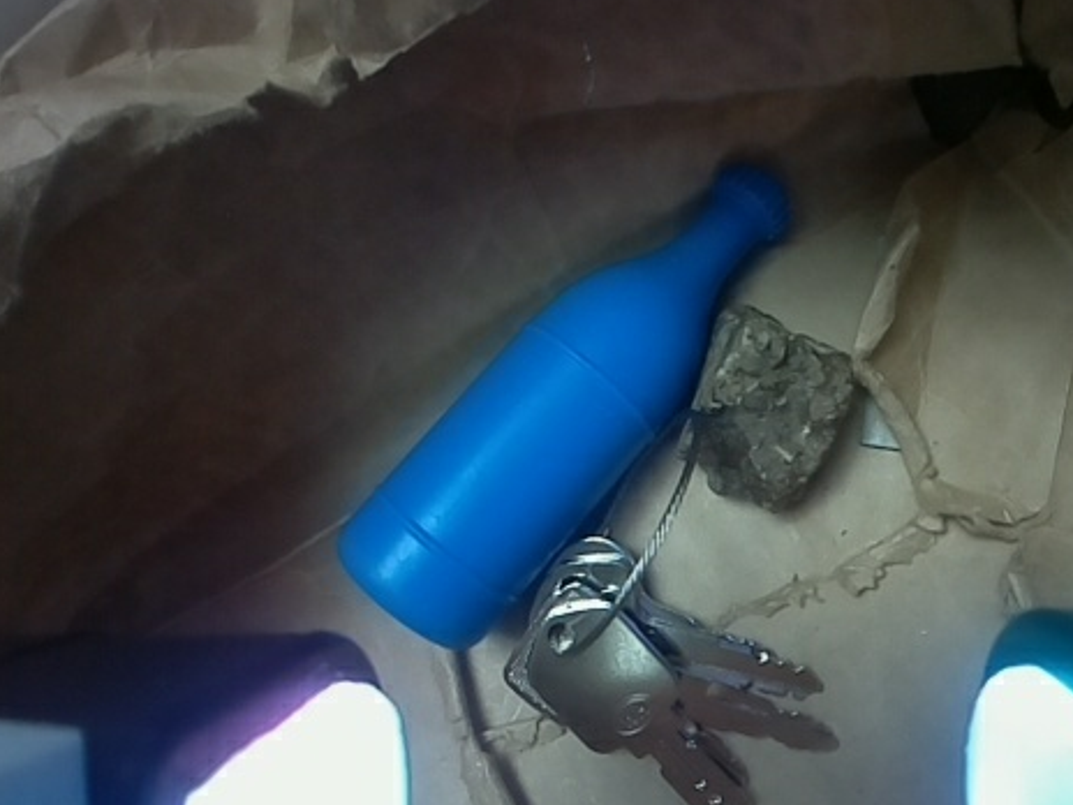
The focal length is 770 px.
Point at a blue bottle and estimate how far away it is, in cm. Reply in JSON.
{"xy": [528, 454], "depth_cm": 13.5}
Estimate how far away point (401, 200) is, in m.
0.144
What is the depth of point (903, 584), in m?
0.146
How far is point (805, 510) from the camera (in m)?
0.153
